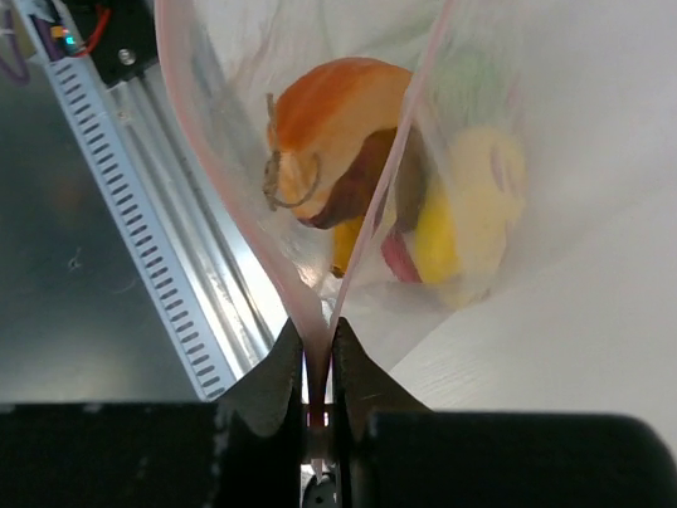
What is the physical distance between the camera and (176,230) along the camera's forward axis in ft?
1.52

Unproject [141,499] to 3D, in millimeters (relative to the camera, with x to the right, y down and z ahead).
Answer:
(-13, 16, 30)

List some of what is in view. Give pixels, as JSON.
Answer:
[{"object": "orange-red slice", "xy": [336, 122]}]

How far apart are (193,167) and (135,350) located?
0.18 m

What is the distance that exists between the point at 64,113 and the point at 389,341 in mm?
387

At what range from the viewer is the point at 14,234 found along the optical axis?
1.591 ft

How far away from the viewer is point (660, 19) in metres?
0.42

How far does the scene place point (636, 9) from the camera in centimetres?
42.2

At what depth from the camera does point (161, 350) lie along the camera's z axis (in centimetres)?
46.2

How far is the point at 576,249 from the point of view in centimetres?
42.0

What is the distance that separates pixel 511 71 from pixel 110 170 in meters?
0.38

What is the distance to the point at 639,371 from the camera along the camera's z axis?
41.2 cm

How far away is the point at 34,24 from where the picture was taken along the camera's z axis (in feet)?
1.58

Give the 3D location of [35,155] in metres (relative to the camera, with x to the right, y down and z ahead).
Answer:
(-0.304, -0.099, 0.484)

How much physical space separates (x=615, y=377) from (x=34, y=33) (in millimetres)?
629
